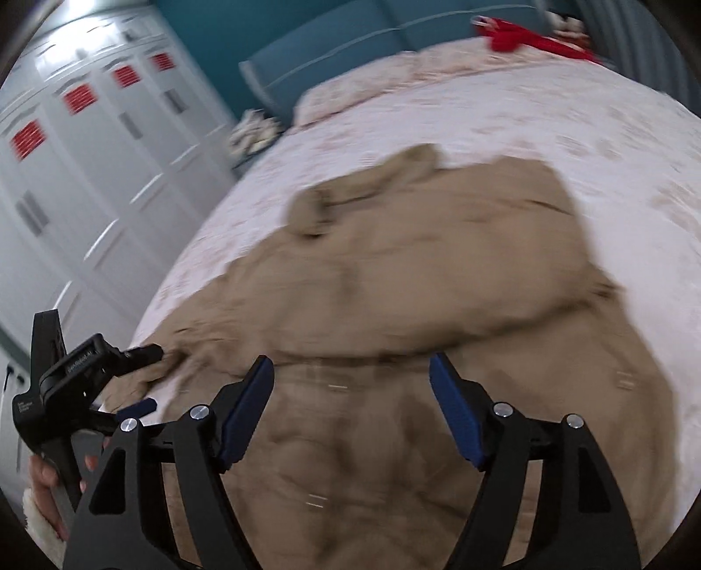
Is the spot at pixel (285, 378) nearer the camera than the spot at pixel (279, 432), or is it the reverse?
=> the spot at pixel (279, 432)
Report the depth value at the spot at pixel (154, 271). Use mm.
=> ~1130 mm
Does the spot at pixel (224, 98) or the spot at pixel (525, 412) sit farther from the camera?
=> the spot at pixel (224, 98)
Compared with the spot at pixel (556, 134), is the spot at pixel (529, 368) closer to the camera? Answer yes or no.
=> yes
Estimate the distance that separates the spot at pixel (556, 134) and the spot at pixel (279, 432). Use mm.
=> ~565 mm
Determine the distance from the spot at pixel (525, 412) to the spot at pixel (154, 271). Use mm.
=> ~1514 mm
